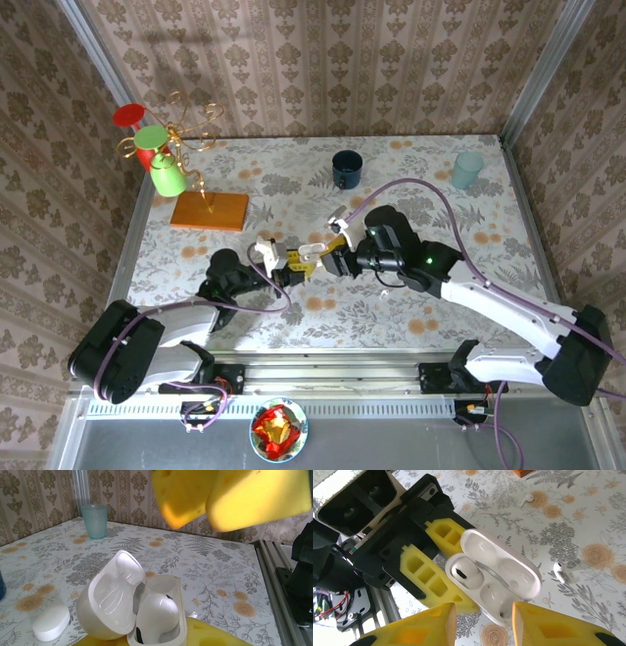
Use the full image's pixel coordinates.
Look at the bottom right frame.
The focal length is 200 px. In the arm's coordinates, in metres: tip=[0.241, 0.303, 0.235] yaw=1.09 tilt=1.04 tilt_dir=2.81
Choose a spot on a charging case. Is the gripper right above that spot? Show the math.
Charging case: pixel (493, 599)
Going straight down, the gripper lands at: (497, 624)
Gap right in the picture ~ -0.002 m
Gap up in the picture ~ 0.014 m
Picture right, in the arm's axes = (cos(yaw), sin(yaw)) = (cos(1.09), sin(1.09)) = (0.462, 0.887)
Picture up, in the arm's axes = (-sin(yaw), cos(yaw)) = (-0.887, 0.462)
Move = gap right * picture right + gap up * picture up = -0.002 * (0.462, 0.887) + 0.014 * (-0.887, 0.462) = (-0.013, 0.005) m
New position = tip + move = (0.241, 0.303) + (-0.013, 0.005) = (0.228, 0.308) m
Distance to move = sqrt((-0.013)**2 + 0.005**2) = 0.014 m
Lined up (within 0.02 m)? 0.014 < 0.02, so yes
